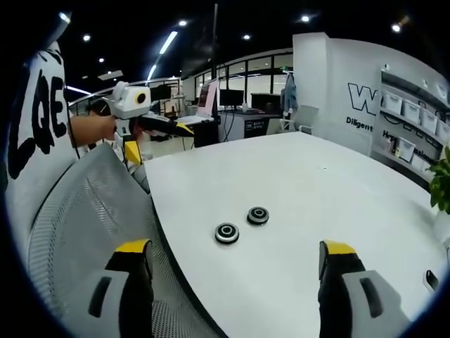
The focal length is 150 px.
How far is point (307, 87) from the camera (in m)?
2.04
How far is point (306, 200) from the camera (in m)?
0.35
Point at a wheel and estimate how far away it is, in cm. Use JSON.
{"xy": [226, 233], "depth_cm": 24.4}
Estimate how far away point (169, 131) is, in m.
0.30
